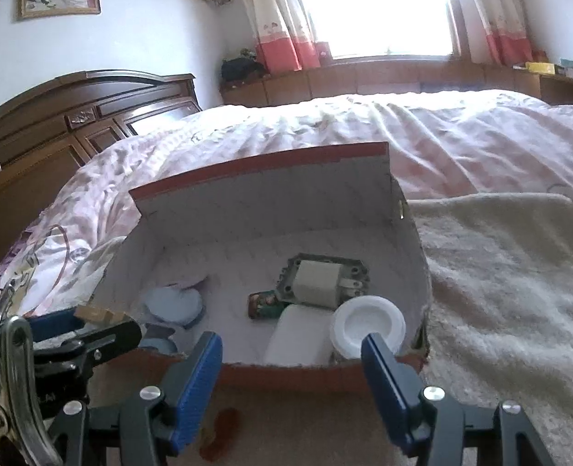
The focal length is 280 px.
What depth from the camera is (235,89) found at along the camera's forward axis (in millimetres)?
2221

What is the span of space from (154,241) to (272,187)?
16.7 cm

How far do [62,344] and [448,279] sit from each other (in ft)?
0.842

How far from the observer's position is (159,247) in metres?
0.324

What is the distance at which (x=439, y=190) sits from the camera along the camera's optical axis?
29.3 cm

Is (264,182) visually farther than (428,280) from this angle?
Yes

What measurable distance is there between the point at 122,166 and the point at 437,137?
29.34 inches

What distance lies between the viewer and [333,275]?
6.96 inches

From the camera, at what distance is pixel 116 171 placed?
652 mm

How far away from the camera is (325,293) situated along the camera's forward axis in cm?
17.5

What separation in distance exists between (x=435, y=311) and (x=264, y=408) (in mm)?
138

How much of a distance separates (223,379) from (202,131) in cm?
91.1

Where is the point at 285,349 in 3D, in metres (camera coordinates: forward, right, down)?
(0.167, -0.001, 0.073)

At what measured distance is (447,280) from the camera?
192 mm

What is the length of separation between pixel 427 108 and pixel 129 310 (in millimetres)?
585

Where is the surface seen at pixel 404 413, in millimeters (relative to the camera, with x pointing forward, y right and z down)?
(62, 34, 50)

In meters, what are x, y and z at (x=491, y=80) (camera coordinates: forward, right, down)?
(1.582, 1.641, -1.312)

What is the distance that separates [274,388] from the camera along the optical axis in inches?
5.93

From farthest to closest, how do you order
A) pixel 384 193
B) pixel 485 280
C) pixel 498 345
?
pixel 384 193 → pixel 485 280 → pixel 498 345

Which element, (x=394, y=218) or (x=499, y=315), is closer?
(x=499, y=315)

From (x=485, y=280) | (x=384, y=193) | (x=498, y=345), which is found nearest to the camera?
(x=498, y=345)

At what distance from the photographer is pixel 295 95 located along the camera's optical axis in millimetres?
2155

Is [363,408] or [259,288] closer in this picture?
[363,408]
